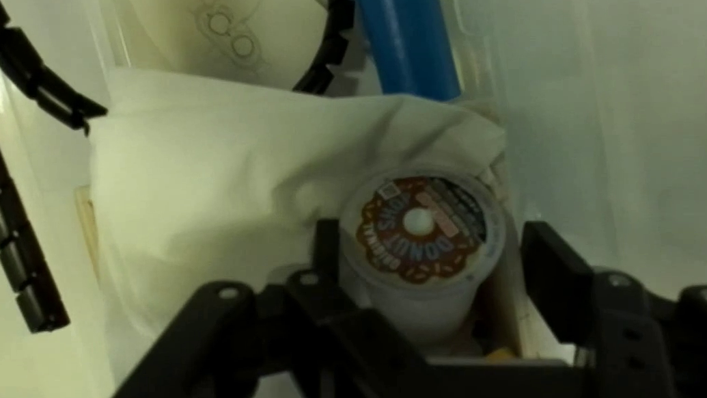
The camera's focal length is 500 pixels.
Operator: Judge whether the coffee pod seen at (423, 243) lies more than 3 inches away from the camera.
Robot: Yes
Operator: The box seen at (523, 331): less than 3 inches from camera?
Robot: No
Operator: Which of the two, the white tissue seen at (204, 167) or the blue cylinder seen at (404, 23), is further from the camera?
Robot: blue cylinder
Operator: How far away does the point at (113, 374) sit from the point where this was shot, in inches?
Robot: 5.3
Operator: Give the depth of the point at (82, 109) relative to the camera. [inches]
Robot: 5.9
